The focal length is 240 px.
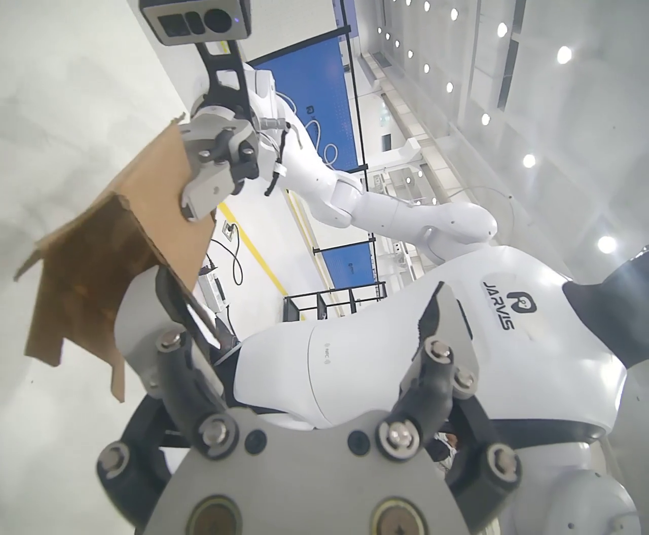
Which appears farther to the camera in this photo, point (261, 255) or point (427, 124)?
point (427, 124)

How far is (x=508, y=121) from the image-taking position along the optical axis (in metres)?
3.740

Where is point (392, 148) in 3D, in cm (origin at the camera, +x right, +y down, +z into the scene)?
(197.2, -295.8, 570.7)

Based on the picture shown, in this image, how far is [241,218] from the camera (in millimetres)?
2037

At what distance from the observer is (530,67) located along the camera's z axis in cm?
311.6

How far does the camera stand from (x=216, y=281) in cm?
145.7

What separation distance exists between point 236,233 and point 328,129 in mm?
1897

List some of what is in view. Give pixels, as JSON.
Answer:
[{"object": "carton wall", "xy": [97, 264]}]

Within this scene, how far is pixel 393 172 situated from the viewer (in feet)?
18.965

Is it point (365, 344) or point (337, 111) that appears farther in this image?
point (337, 111)

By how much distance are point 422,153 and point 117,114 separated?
6.225m

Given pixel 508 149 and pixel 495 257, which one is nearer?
pixel 495 257

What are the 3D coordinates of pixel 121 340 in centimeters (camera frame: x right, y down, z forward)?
(-6.4, 2.3, 8.0)

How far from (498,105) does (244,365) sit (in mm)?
5681

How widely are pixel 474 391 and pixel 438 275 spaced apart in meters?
0.373

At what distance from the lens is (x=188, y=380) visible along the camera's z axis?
7.0 cm

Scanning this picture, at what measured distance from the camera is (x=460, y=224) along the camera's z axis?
467 millimetres

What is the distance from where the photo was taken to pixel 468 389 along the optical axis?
72 mm
